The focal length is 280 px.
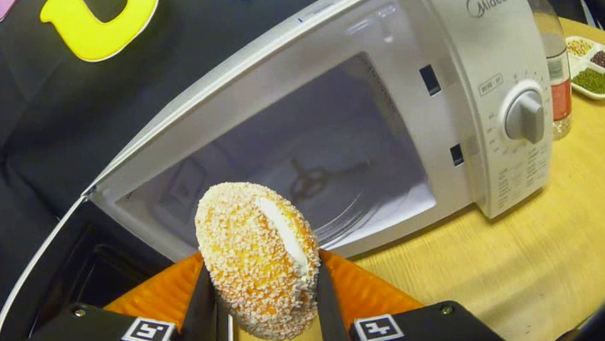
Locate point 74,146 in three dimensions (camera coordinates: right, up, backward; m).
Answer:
(-0.587, 0.053, -0.529)

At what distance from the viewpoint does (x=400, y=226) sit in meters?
0.249

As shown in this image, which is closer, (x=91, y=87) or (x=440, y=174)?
(x=440, y=174)

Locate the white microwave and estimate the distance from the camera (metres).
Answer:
(463, 49), 0.116 metres

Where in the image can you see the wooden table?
(524, 261)

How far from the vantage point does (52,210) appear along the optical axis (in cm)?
61.6

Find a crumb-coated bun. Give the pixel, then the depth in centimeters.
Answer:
(261, 245), 11.6 centimeters

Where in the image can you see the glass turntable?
(311, 186)

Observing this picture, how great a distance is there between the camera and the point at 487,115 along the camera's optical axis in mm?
141

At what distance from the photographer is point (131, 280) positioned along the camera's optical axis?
0.187 metres

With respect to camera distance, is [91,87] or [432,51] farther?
[91,87]

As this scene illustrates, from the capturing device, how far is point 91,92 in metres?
0.471

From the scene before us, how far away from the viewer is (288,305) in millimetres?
110

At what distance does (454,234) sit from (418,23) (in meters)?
0.219

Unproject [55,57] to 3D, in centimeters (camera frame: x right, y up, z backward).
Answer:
(-58.3, 29.1, -39.8)

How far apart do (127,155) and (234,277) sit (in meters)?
0.145

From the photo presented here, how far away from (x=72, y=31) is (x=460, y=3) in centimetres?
71.0

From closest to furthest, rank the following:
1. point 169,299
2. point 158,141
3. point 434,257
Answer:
point 169,299
point 158,141
point 434,257

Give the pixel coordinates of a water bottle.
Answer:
(555, 74)

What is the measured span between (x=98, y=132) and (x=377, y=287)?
27.22 inches

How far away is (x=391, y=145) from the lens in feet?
1.039

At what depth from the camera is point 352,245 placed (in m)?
0.263
